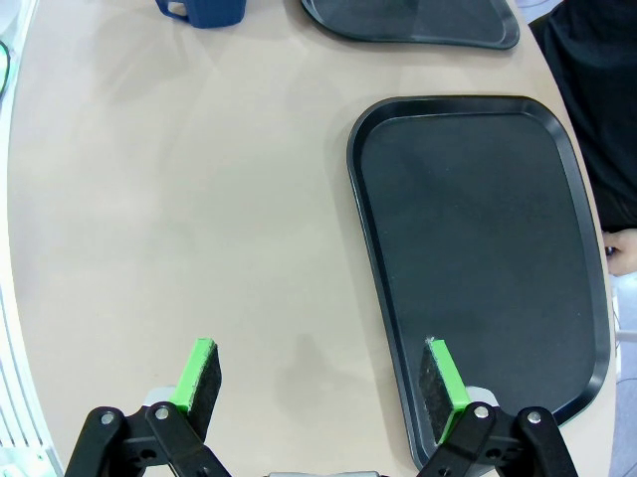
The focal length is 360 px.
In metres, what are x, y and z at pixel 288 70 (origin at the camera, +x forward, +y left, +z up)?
(0.282, 0.027, 0.152)

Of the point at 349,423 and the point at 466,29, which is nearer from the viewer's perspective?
the point at 349,423

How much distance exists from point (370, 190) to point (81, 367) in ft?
0.90

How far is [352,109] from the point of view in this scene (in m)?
0.29

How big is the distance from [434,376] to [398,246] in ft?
0.57

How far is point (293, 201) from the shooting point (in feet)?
0.89

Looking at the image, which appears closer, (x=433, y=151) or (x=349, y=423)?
(x=349, y=423)

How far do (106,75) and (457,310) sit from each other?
1.213 feet

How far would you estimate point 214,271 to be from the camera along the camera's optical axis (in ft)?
0.84

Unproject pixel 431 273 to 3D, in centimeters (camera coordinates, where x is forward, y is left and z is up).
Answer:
(27.9, -9.0, -2.2)

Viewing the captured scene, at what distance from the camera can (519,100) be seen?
309 mm

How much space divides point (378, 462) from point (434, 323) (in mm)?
127

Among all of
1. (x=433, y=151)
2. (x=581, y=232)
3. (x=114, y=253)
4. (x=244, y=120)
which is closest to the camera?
(x=114, y=253)

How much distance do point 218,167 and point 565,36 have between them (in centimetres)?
46.9

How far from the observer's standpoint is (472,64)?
31.8 centimetres

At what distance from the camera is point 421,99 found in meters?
0.29

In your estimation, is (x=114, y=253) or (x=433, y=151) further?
(x=433, y=151)

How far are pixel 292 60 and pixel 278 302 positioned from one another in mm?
206

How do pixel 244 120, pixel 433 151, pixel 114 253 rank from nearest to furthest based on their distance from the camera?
pixel 114 253 → pixel 244 120 → pixel 433 151

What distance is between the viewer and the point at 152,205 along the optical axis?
0.25 m

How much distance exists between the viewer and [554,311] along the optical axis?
0.30m

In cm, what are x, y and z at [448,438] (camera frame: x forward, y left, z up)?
(7.7, -3.2, -4.8)

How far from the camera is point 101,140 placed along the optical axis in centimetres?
24.9
